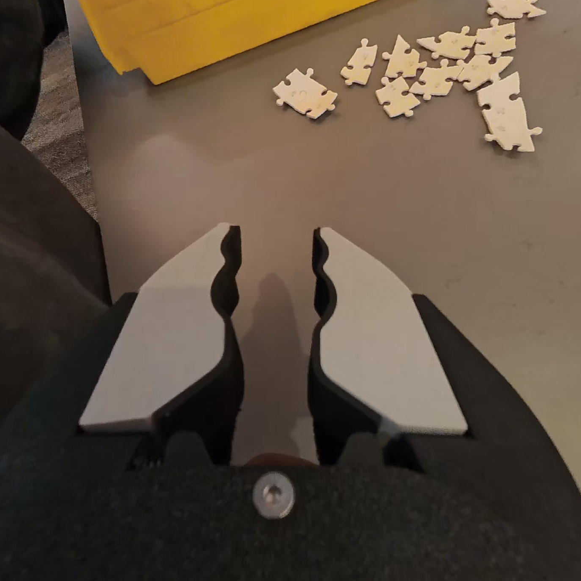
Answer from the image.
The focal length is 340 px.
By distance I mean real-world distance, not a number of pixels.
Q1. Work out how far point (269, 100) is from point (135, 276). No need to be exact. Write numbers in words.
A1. eighteen centimetres

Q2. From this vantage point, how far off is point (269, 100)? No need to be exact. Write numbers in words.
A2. twenty-eight centimetres

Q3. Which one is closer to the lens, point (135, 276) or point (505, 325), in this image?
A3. point (505, 325)

